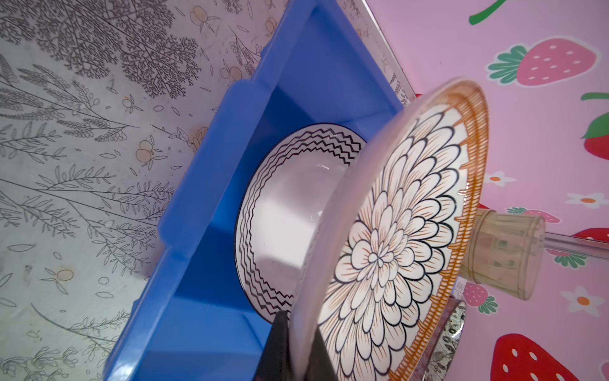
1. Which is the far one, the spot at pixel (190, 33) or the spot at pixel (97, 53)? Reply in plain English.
For the spot at pixel (190, 33) versus the spot at pixel (97, 53), the deeper object is the spot at pixel (190, 33).
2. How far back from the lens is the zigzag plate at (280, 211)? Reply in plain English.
In this image, the depth of the zigzag plate at (280, 211) is roughly 23.3 cm.
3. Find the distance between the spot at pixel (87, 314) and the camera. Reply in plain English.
The estimated depth of the spot at pixel (87, 314) from the camera is 16.6 cm.
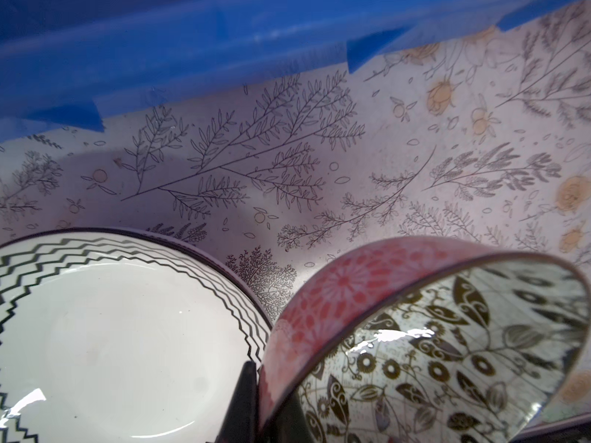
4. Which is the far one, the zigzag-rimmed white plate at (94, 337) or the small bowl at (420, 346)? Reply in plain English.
For the zigzag-rimmed white plate at (94, 337) versus the small bowl at (420, 346), the deeper object is the zigzag-rimmed white plate.
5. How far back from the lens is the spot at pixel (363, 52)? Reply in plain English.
In this image, the depth of the spot at pixel (363, 52) is roughly 13.5 cm.
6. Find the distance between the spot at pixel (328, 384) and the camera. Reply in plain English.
The estimated depth of the spot at pixel (328, 384) from the camera is 12.4 cm.
